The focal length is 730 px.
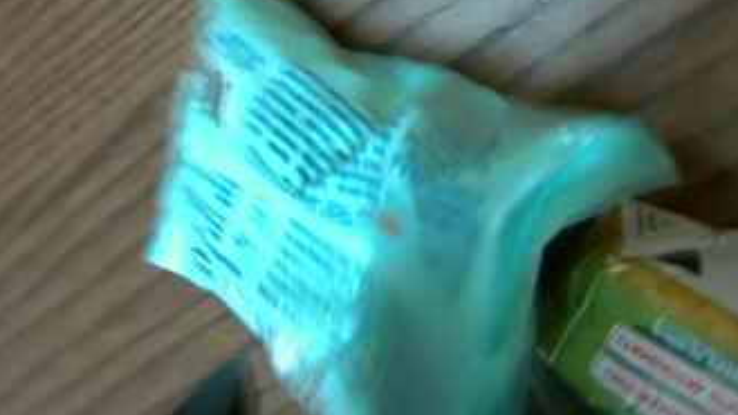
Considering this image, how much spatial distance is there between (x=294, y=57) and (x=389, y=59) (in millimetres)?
24

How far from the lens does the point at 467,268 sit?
0.432ft

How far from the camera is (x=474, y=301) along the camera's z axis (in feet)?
0.43

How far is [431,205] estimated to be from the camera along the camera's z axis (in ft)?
0.43

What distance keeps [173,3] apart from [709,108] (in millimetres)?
127

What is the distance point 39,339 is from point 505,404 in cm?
15.8

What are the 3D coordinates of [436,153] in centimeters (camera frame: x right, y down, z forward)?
(1.2, -1.0, 13.4)

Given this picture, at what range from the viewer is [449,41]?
0.16 metres

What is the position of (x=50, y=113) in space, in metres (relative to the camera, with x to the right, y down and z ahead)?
(-0.088, -0.026, 0.201)

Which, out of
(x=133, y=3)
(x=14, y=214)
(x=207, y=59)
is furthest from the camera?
(x=14, y=214)

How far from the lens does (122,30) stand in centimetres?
18.6

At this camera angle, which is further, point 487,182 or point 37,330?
point 37,330

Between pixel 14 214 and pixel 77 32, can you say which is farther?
pixel 14 214

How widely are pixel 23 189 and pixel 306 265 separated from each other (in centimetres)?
11.2

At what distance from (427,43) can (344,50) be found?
0.74 inches

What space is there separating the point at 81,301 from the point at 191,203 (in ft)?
0.25

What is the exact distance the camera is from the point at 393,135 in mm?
137

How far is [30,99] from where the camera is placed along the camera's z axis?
202 mm

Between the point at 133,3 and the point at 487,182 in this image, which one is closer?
the point at 487,182

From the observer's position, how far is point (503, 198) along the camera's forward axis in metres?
0.13

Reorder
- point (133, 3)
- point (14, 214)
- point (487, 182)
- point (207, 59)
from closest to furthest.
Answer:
point (487, 182), point (207, 59), point (133, 3), point (14, 214)

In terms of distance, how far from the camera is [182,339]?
0.21 metres

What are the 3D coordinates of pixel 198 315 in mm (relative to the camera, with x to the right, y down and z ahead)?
(-47, 29, 204)
